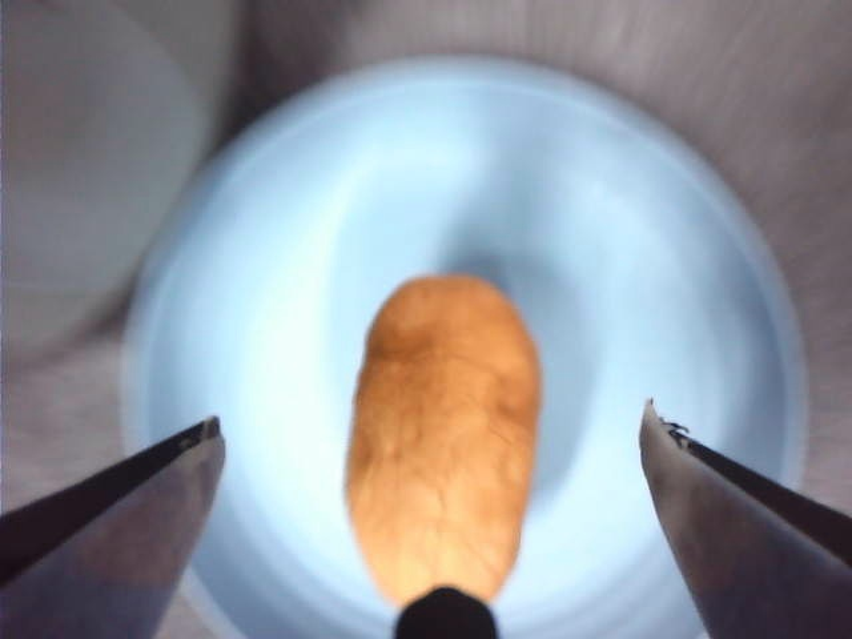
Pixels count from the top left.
Looking down the gripper's axis, the fingertips are behind the oval brown-orange potato at (447, 398) by 0.018 meters.
